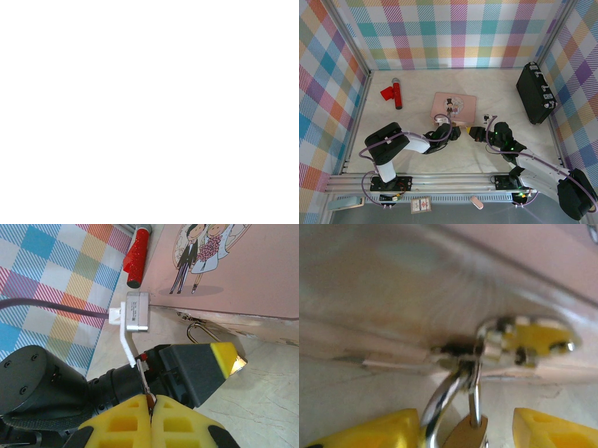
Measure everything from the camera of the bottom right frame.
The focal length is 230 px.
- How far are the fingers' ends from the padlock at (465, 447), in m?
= 0.012
